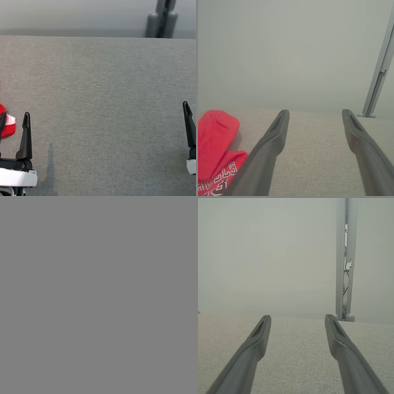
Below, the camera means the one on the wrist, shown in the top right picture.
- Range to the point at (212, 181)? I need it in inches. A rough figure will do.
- Close to 8 inches.
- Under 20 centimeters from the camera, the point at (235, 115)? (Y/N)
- N.
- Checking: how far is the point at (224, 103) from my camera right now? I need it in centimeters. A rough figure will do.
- Somewhere near 77 centimeters.
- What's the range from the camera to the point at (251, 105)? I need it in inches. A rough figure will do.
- Looks like 30 inches.
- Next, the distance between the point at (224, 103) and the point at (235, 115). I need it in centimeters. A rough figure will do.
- Estimated: 41 centimeters.
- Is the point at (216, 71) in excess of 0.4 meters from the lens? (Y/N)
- Y.
